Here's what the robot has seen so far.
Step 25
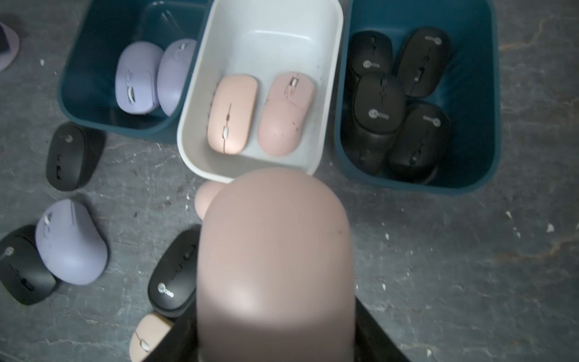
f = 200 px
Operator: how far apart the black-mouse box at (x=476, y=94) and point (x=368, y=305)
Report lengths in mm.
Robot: 261 millimeters
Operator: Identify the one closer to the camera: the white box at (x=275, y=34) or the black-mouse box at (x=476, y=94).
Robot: the black-mouse box
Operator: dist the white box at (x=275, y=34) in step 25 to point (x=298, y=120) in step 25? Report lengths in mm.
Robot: 140 millimeters
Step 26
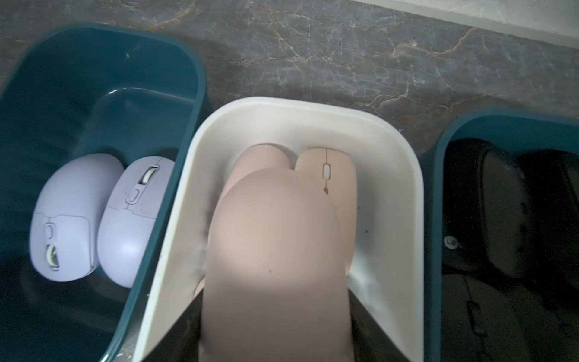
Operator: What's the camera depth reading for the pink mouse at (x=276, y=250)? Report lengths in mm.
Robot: 70 millimeters
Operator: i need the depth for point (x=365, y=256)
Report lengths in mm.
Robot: 177 millimeters
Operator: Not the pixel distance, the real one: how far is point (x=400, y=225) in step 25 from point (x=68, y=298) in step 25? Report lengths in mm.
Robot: 445 millimeters
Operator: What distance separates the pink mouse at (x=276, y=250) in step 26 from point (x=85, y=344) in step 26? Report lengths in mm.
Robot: 213 millimeters
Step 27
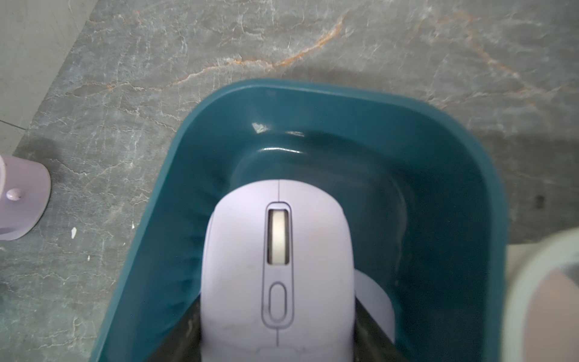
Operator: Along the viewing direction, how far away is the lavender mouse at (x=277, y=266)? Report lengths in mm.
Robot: 69 millimeters
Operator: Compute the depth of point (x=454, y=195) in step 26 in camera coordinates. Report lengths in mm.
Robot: 157 millimeters
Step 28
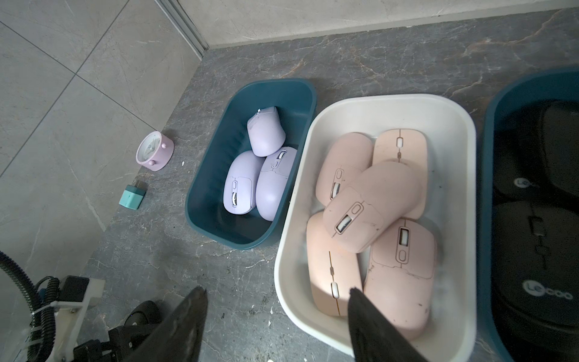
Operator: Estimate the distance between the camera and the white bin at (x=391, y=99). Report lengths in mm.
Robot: 230 millimeters
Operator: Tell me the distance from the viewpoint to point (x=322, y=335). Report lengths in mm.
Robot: 177 millimeters
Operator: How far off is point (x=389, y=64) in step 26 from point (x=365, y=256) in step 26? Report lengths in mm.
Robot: 201 millimeters
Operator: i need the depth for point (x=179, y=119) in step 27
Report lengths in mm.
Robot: 204 millimeters
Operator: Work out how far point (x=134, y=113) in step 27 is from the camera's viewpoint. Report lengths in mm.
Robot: 218 millimeters
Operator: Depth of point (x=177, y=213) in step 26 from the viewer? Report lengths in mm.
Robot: 131 millimeters
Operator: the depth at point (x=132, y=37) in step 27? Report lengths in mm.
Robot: 245 millimeters
